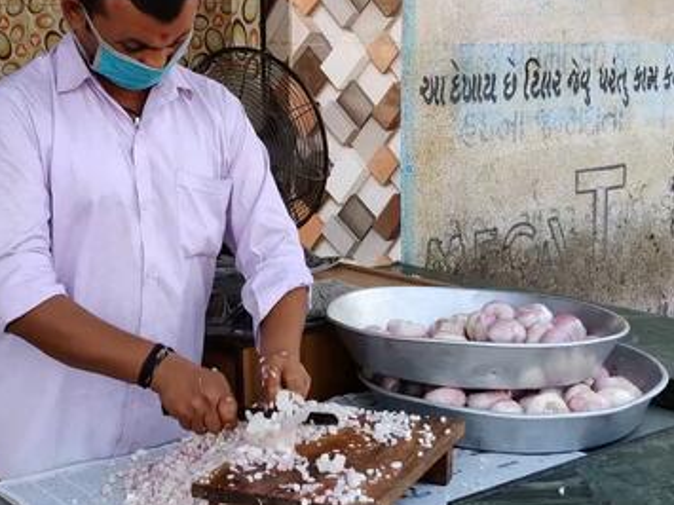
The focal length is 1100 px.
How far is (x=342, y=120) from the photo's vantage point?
3.71 m

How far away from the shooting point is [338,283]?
8.91ft

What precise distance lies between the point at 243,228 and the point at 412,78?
6.59 ft

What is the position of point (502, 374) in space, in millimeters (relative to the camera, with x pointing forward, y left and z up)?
(1990, -295, -219)

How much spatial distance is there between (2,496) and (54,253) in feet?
1.54

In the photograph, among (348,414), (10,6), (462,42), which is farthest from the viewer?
(462,42)

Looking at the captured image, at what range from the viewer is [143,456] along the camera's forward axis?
1880 mm

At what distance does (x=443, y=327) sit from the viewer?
2243mm

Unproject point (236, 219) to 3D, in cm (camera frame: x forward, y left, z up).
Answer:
(219, 20, 7)

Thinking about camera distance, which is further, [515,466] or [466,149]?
[466,149]

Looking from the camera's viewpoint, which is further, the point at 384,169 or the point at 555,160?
the point at 555,160

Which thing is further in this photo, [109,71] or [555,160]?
[555,160]

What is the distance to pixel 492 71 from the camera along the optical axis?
172 inches

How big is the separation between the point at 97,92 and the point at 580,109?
10.7ft

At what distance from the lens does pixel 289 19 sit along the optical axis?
3.47m

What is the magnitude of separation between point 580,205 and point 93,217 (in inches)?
132

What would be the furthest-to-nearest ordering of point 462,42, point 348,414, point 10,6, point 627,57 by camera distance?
point 627,57 > point 462,42 > point 10,6 > point 348,414

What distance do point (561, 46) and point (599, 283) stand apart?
3.76ft

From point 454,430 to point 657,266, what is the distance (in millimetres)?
3980

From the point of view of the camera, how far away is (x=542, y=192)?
4.74 m

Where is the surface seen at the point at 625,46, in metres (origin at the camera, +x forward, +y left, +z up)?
(5.03, -1.30, 0.93)

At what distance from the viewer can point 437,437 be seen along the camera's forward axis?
174 centimetres

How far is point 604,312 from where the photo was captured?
2264 mm
